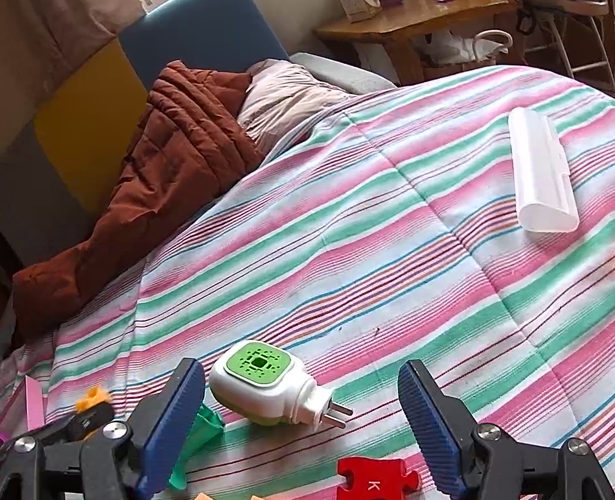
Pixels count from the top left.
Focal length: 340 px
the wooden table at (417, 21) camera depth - 639 mm
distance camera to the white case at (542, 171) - 217 mm
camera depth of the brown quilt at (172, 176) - 431 mm
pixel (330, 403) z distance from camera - 189 mm
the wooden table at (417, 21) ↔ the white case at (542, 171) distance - 650 mm
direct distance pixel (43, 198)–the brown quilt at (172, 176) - 750 mm
